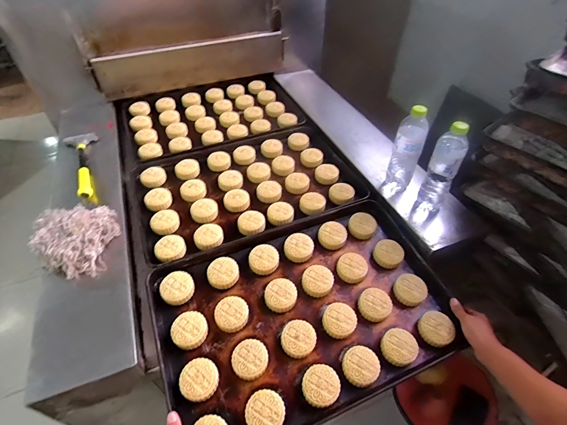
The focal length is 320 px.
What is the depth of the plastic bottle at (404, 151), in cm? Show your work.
Endpoints: (420, 104), (391, 197)
True size ≈ 24.4 cm
Size in pixels = sqrt((420 - 391)^2 + (197 - 104)^2) = 97 px
Distance = focal length * true size / size in pixels = 320 * 24.4 / 97 = 80.5 cm
